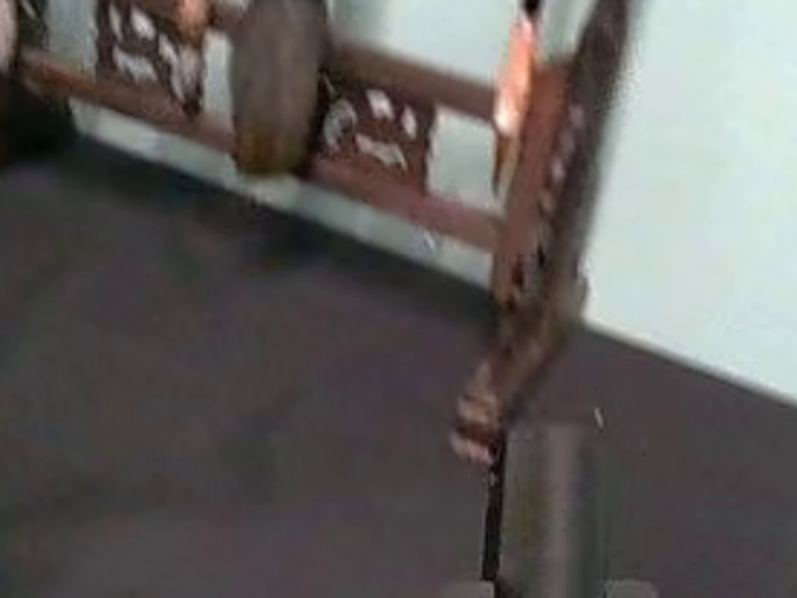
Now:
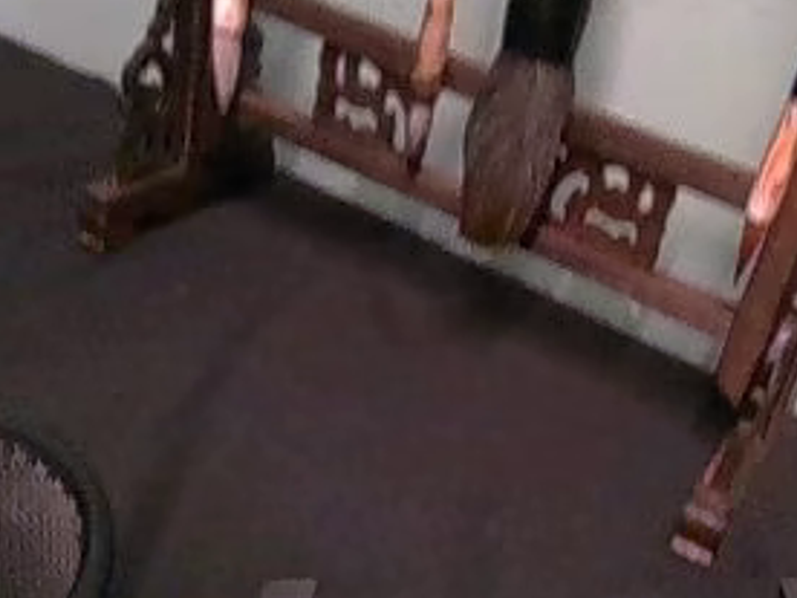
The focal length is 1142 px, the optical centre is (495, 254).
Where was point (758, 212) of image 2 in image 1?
[503, 121]
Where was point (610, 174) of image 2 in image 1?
[374, 101]
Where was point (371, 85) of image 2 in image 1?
[145, 34]
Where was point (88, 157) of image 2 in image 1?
out of view
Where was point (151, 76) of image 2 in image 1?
out of view
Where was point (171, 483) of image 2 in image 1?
out of view
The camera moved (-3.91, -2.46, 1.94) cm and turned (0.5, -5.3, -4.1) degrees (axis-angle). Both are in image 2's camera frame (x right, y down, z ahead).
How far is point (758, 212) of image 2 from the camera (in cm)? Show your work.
Same point in image 1: (503, 121)
Lens distortion: small
Corrected for the turn = (503, 121) rotated by (-0.5, 5.3, 4.1) degrees = (618, 135)
Parallax in x = 618 - 758 = -140 px
Pixels from centre = 618 - 495 = 123 px
Depth = (focal length · move right - pixels from centre · move ahead) / parallax = (1142 · (-3.91) - 123 · 1.94) / (-140) = (-4465.22 - 238.62) / (-140) = -4703.84 / (-140) = 33.6 cm
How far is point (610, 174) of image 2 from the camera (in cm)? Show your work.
Same point in image 1: (374, 101)
Lens distortion: small
Corrected for the turn = (374, 101) rotated by (-0.5, 5.3, 4.1) degrees = (491, 107)
Parallax in x = 491 - 610 = -119 px
Pixels from centre = 491 - 495 = -4 px
Depth = (focal length · move right - pixels from centre · move ahead) / parallax = (1142 · (-3.91) - (-4) · 1.94) / (-119) = (-4465.22 - (-7.76)) / (-119) = -4457.46 / (-119) = 37.5 cm
